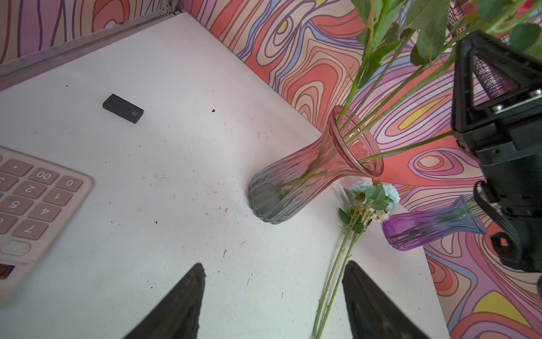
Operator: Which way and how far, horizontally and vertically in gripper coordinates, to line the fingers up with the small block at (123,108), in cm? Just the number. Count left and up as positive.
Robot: (22.6, 3.2)
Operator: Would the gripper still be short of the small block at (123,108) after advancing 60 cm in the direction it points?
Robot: no
